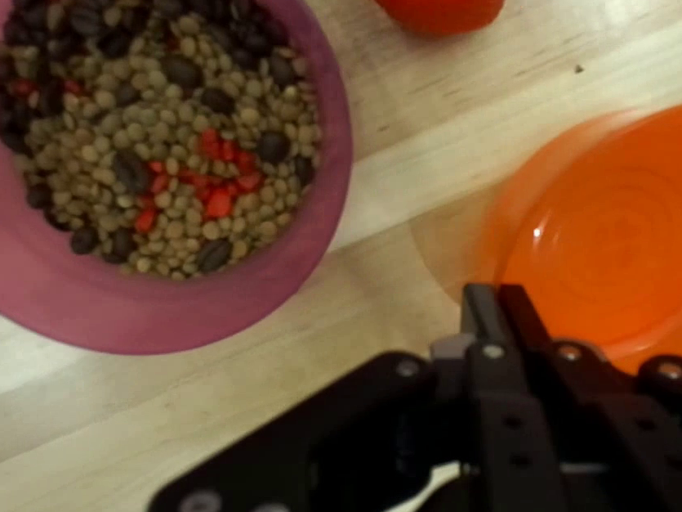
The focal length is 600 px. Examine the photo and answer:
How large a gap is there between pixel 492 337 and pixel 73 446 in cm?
18.8

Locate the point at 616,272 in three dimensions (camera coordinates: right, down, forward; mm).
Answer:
(99, 6, 209)

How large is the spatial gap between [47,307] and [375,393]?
0.385 feet

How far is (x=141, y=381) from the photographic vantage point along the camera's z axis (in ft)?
0.772

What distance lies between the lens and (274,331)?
0.228 meters

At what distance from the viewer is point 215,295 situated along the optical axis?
0.194 metres

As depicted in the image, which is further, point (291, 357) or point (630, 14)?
point (291, 357)

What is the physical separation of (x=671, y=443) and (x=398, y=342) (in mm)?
145

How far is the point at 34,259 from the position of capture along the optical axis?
0.629 feet

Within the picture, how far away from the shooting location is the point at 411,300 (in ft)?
0.733

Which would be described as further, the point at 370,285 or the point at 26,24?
the point at 370,285

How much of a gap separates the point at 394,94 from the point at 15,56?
0.113m

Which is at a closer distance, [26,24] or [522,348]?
[522,348]

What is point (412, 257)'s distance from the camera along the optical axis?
0.715ft

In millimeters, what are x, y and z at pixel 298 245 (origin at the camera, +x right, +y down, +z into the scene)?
(-13, -3, 186)

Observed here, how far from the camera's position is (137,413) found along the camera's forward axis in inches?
9.45

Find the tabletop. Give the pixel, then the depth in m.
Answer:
[29, 424], 0.242 m

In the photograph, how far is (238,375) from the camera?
9.22 inches
